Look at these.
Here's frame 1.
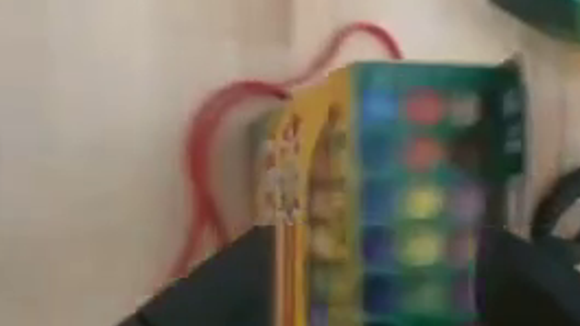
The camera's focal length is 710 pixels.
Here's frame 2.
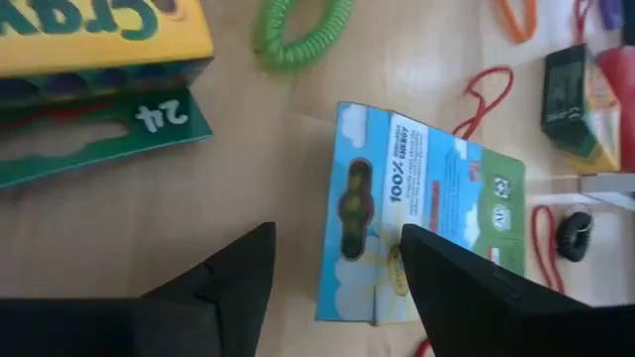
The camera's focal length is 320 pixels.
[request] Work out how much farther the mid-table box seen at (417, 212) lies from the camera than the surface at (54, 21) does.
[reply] Roughly 5.5 cm.
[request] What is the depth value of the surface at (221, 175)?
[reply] Roughly 10.4 cm.
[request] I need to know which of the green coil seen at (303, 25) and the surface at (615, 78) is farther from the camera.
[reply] The surface at (615, 78).
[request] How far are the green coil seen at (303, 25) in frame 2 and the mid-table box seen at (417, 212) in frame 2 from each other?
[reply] Roughly 8.5 cm.
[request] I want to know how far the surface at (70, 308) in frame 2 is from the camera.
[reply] Roughly 3.4 cm.
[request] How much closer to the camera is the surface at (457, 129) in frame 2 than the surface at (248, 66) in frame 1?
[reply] 2.8 cm.
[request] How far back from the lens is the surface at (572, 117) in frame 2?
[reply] Roughly 24.1 cm.
